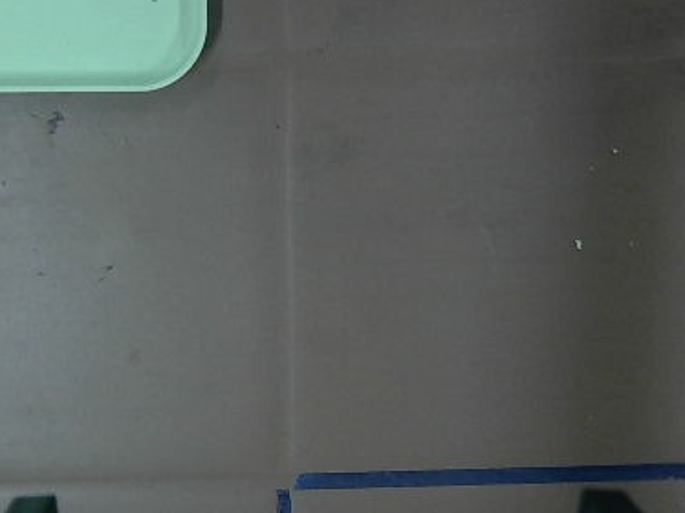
(1) What's the camera's distance to the spot at pixel (482, 59)? Answer in inches.
Solution: 17.4
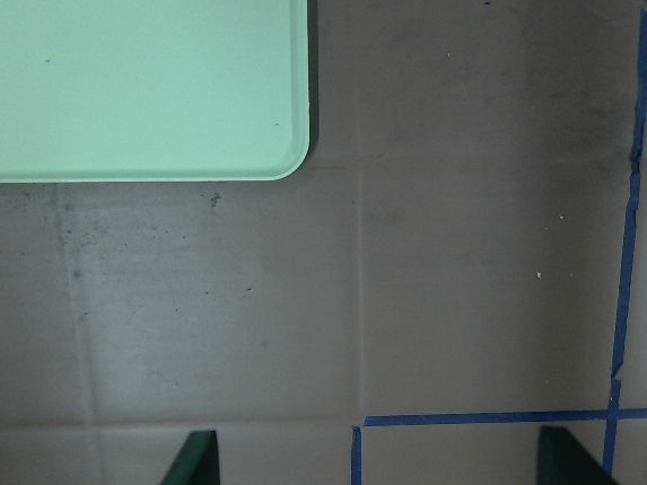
(2) What's the camera's distance to the spot at pixel (436, 467)? Answer in inches.
Solution: 19.3
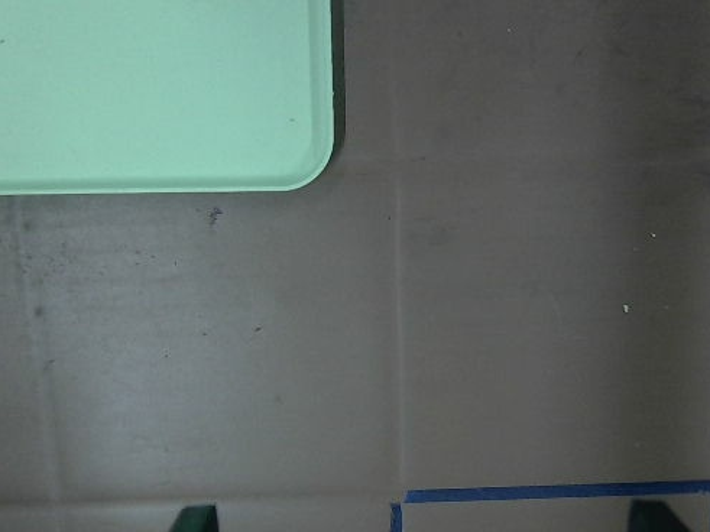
(3) What's the camera's distance to the spot at pixel (357, 250)? Answer in inches.
Solution: 17.8
